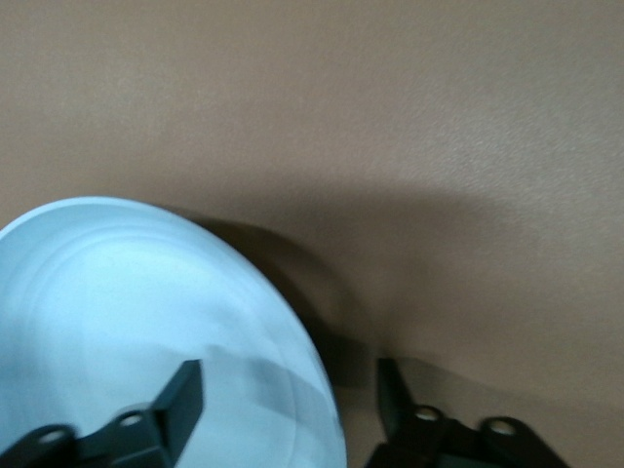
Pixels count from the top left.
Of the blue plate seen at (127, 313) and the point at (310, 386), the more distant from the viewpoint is the blue plate seen at (127, 313).
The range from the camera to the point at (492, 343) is six inches.
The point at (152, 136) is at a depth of seven inches.
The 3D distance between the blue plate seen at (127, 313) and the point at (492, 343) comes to seven inches.
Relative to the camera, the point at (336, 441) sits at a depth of six inches.
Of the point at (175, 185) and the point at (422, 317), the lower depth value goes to the point at (422, 317).
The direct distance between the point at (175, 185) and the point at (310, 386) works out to four inches.
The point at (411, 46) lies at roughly six inches from the camera.
